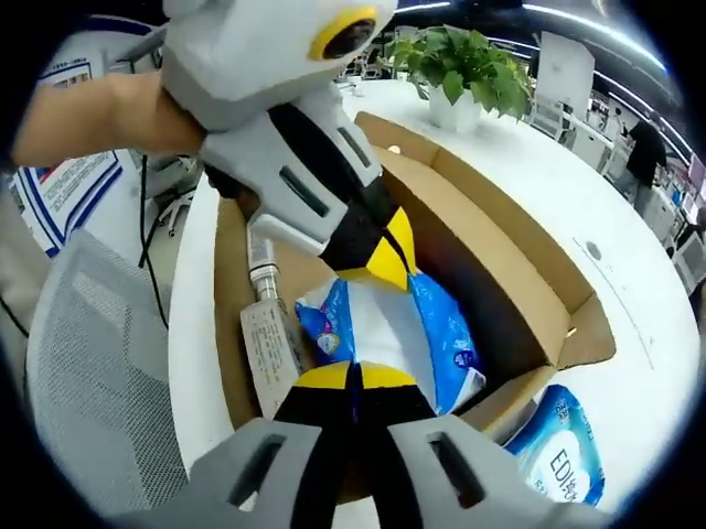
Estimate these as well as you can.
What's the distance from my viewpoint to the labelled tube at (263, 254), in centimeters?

~21.9 cm

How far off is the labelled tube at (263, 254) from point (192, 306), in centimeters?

~11.4 cm

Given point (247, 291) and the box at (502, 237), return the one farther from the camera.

the box at (502, 237)

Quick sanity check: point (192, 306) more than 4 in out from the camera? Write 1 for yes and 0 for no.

1

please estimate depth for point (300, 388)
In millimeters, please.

~79 mm

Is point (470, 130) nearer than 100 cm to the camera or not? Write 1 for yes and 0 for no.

1

